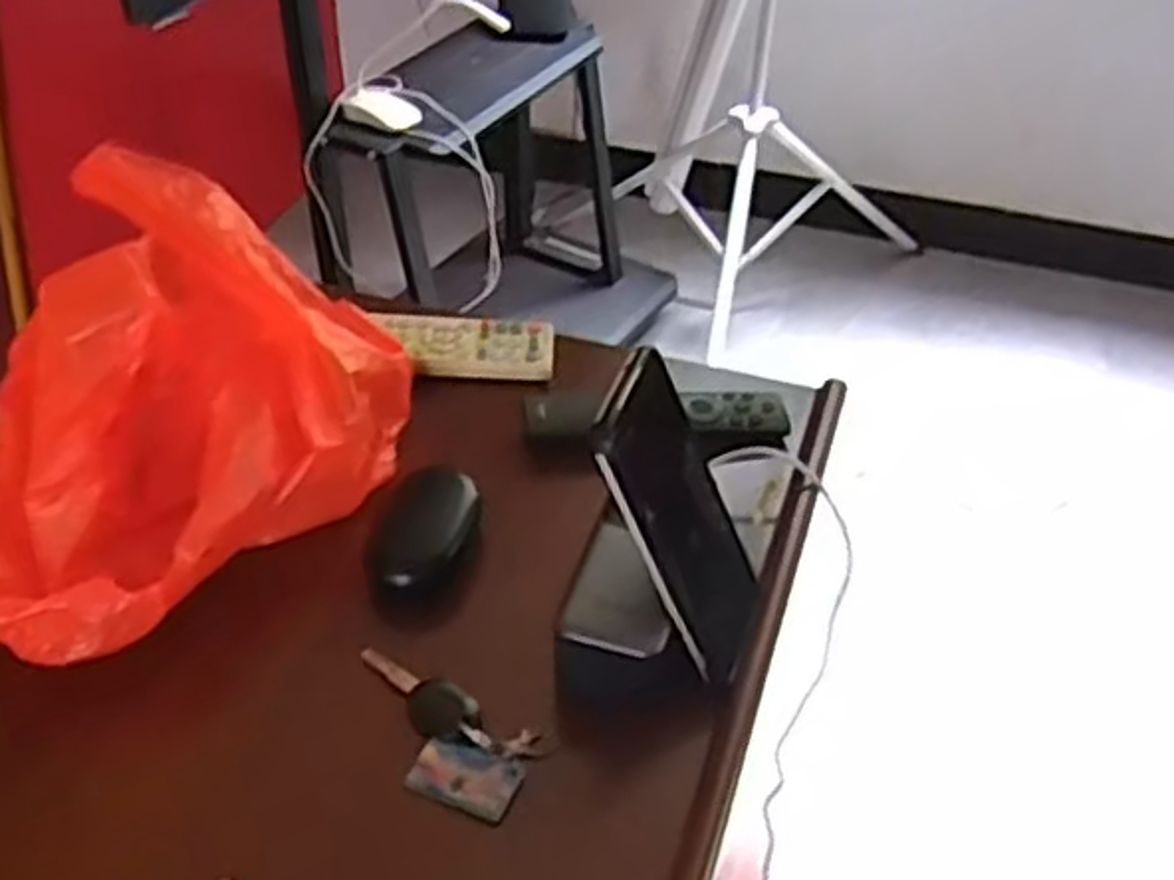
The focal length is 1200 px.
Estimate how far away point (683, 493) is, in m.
0.579
